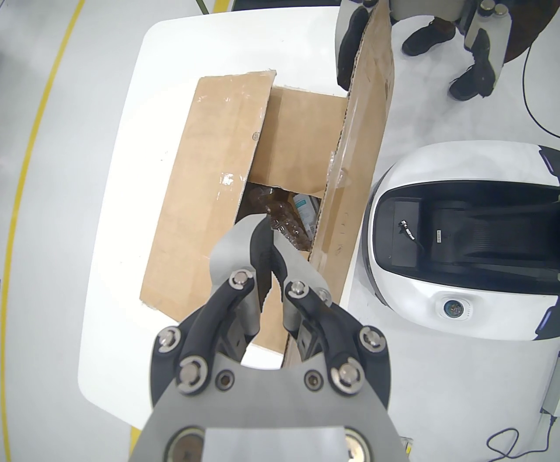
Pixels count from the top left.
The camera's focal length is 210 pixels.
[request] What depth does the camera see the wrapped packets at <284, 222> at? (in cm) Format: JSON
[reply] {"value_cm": 36.3}
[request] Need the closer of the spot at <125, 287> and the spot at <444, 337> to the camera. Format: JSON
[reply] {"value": "spot at <125, 287>"}
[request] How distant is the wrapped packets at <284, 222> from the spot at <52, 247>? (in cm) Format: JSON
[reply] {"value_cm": 178.0}
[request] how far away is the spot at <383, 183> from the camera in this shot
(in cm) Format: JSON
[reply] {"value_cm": 69.3}
